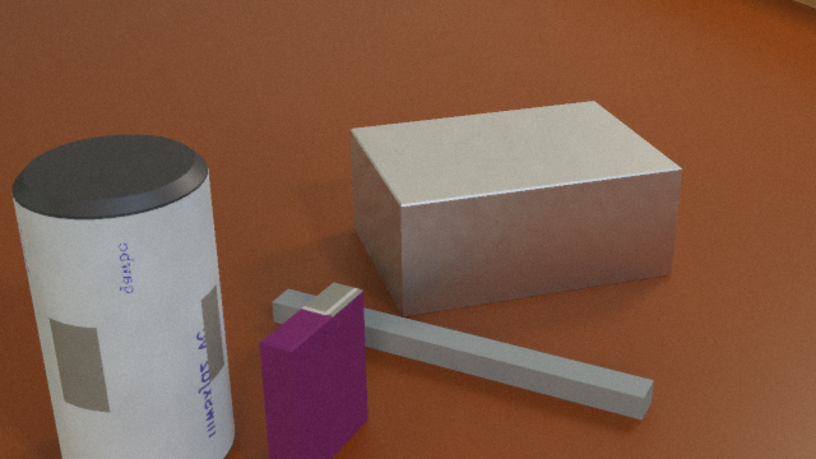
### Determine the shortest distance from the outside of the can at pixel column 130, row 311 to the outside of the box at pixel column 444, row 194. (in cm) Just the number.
10.6

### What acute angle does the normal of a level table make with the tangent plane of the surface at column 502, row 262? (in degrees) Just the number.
0

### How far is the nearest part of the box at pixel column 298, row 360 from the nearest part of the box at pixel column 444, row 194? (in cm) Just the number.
7.9

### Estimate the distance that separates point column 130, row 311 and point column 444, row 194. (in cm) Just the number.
18.0

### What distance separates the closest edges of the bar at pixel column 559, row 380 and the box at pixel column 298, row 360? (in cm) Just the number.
4.9

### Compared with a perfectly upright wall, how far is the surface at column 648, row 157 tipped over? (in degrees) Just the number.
90

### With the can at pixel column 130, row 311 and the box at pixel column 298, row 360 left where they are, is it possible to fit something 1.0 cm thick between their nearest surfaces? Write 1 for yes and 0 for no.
1

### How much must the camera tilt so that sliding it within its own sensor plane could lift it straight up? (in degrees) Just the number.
26

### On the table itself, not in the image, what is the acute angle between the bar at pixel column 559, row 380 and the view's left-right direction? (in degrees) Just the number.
27

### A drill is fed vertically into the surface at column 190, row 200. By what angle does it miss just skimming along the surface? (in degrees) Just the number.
1

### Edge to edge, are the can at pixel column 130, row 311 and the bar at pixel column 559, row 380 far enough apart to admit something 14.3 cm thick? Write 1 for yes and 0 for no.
0

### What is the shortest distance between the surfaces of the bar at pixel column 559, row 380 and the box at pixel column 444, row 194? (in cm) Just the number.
1.5

